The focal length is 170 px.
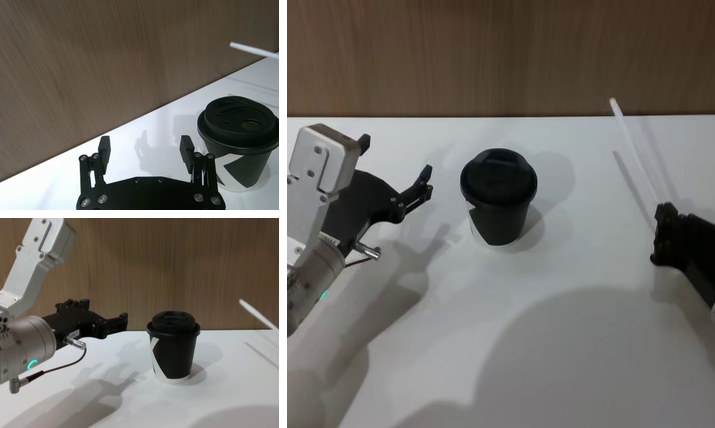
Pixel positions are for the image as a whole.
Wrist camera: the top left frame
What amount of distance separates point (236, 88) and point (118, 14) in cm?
35.5

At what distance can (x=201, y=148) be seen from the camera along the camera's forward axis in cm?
31.5

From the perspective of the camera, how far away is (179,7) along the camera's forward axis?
0.374m

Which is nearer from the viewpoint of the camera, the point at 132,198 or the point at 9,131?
the point at 132,198

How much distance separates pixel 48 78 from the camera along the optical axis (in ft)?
1.016

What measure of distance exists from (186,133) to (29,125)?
0.309 meters

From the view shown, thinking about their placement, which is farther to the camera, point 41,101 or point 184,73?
point 184,73

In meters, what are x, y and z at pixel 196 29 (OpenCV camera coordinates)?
(0.139, -0.186, 0.417)

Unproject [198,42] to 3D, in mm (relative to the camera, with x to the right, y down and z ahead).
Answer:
(150, -161, 435)

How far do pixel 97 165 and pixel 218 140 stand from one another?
0.127 metres

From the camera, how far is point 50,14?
276 mm

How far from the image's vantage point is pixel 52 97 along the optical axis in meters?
0.325

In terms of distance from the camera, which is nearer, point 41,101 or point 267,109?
point 267,109

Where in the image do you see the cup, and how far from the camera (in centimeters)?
(237, 140), 17.5 centimeters

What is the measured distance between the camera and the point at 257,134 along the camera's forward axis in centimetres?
17.1

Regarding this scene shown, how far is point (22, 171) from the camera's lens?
0.352 metres

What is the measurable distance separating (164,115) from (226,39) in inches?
11.17

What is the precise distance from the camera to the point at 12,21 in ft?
0.848
